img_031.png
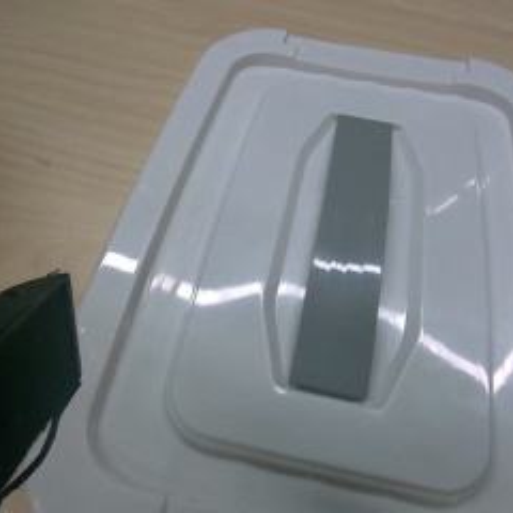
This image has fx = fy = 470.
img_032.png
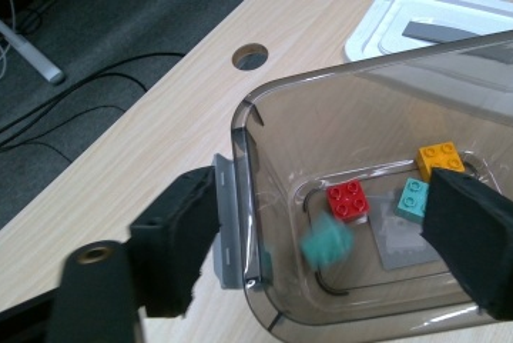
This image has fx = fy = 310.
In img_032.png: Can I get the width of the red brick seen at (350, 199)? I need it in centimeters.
3.4cm
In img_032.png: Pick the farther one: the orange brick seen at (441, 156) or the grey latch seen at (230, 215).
the orange brick
